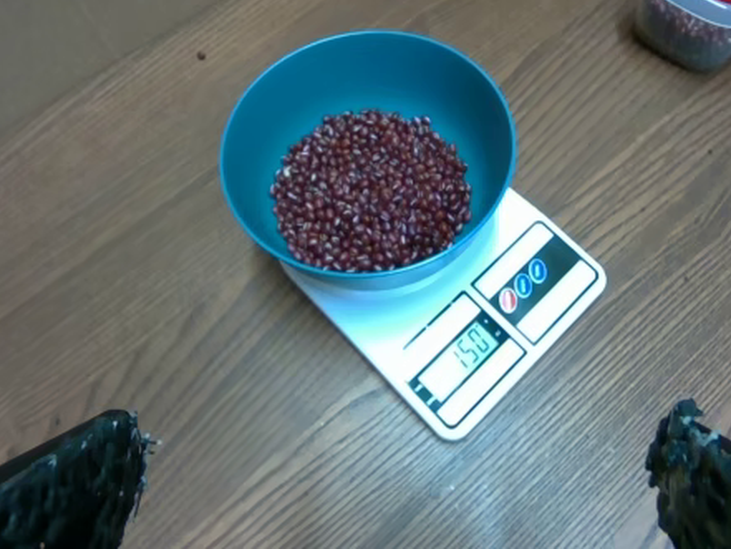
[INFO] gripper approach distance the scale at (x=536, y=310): 22.1cm
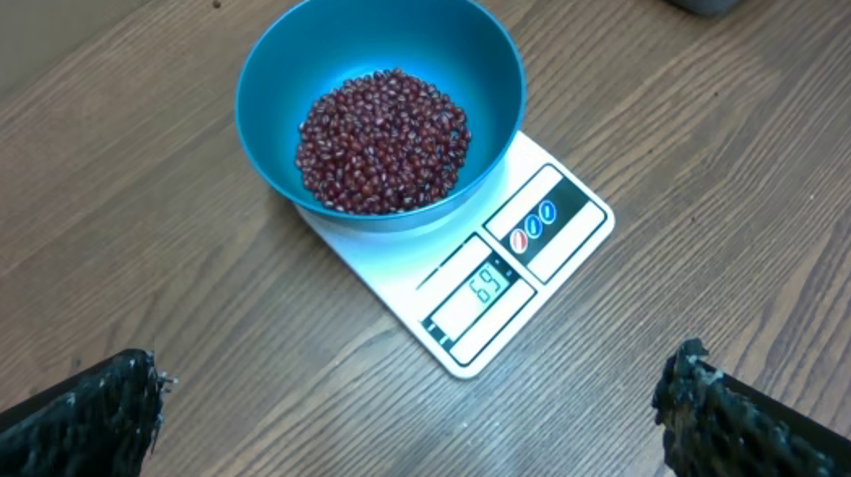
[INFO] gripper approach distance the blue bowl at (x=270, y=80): 26.0cm
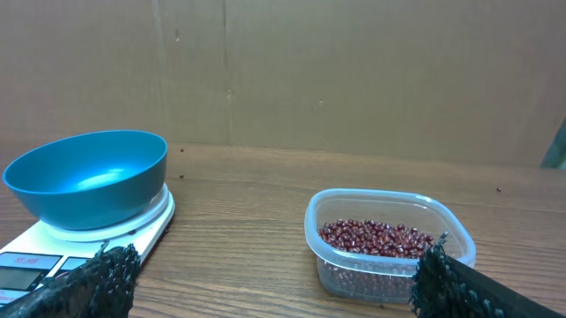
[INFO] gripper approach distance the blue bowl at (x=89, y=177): 27.9cm
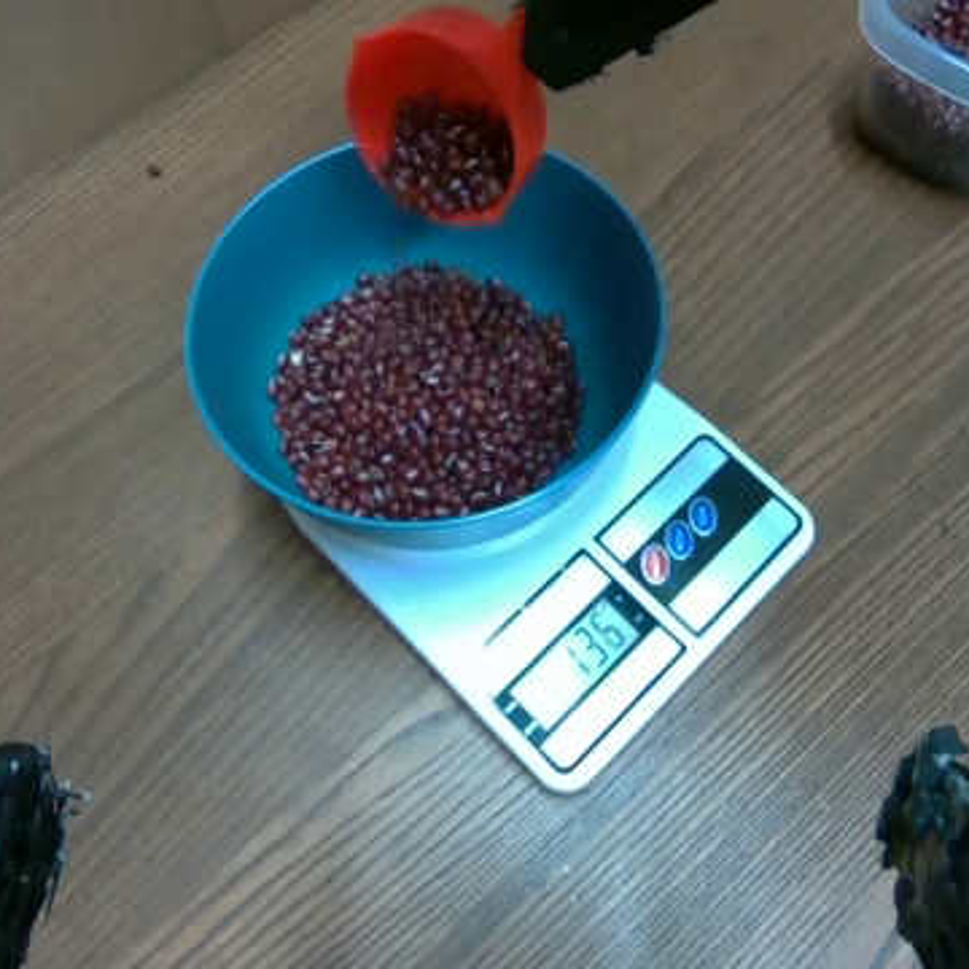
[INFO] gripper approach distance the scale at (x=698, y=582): 22.0cm
